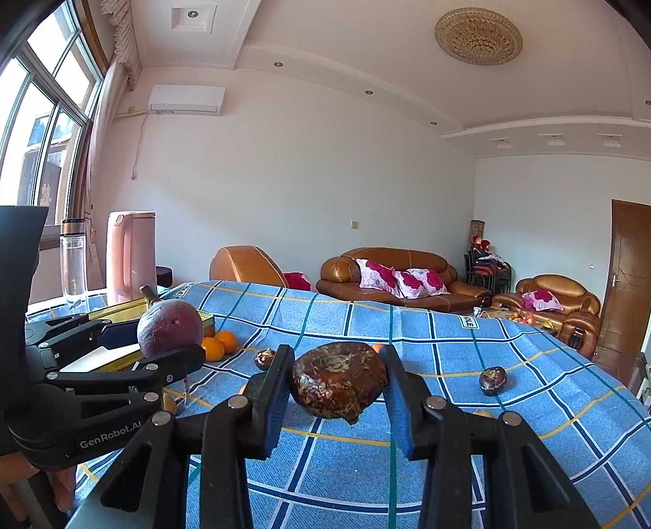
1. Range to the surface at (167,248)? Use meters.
2.26
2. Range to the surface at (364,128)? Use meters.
3.01
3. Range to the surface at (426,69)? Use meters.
2.11
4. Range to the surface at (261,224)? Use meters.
2.66
